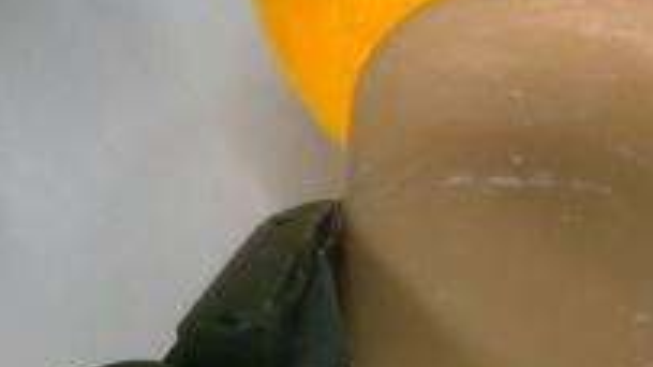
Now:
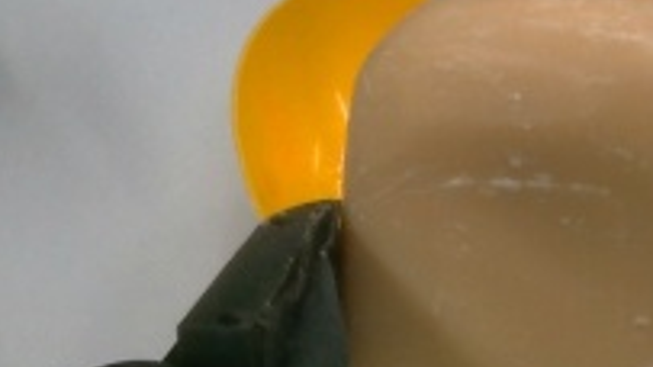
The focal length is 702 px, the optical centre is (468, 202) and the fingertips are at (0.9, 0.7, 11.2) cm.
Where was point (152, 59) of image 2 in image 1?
out of view
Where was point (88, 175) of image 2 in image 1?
[98, 62]
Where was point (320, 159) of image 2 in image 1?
[338, 25]
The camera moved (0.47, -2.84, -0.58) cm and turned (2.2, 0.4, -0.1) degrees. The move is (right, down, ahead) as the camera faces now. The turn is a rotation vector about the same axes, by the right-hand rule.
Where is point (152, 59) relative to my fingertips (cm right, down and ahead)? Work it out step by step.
Match in image 1: out of view, so can't triangulate
Depth ≈ 25.9 cm
Right of the camera = (x − centre x) × depth / focal length = (152 − 468) × 25.9 / 702 = -11.7 cm
Down from the camera = (y − centre y) × depth / focal length = (59 − 202) × 25.9 / 702 = -5.3 cm
Offset = (right, down, depth) − fingertips = (-11.7, -5.3, 25.9) − (0.9, 0.7, 11.2) = (-12.6, -6.0, 14.7) cm
Between the fingers? no
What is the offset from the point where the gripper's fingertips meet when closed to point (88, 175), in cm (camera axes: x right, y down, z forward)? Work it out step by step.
Match in image 1: (98, 62)
Lens distortion: small
With the camera's turn undone = (98, 62) rotated by (-2.2, -0.4, 0.1) degrees = (95, 89)
Parallax in y = 89 − 175 = -86 px
Pixels from centre = 89 − 202 = -113 px
Depth = (focal length × move down − pixels from centre × move ahead) / parallax = (702 × (-2.84) − (-113) × (-0.58)) / (-86) = (-1993.68 − 65.54) / (-86) = -2059.22 / (-86) = 23.9 cm
Right of the camera = (x − centre x) × depth / focal length = (88 − 468) × 23.9 / 702 = -12.9 cm
Down from the camera = (y − centre y) × depth / focal length = (175 − 202) × 23.9 / 702 = -0.9 cm
Offset = (right, down, depth) − fingertips = (-12.9, -0.9, 23.9) − (0.9, 0.7, 11.2) = (-13.8, -1.6, 12.7) cm
Between the fingers? no
